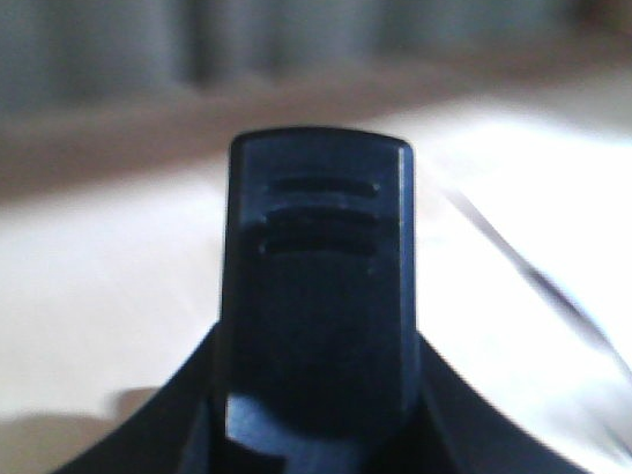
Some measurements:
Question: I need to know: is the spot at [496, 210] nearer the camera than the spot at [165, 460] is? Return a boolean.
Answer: False

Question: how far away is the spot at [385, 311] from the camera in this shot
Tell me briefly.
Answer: Estimated at 0.092 m.

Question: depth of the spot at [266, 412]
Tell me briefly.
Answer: I'd say 0.080 m.

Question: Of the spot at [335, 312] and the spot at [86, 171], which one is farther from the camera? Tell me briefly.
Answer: The spot at [86, 171] is the farther one.

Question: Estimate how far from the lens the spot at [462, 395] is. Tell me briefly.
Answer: Roughly 0.085 m.

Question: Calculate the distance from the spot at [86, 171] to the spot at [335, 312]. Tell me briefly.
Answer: I'd say 0.268 m.

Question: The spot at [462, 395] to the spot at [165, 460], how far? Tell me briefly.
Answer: About 0.043 m, straight-line.

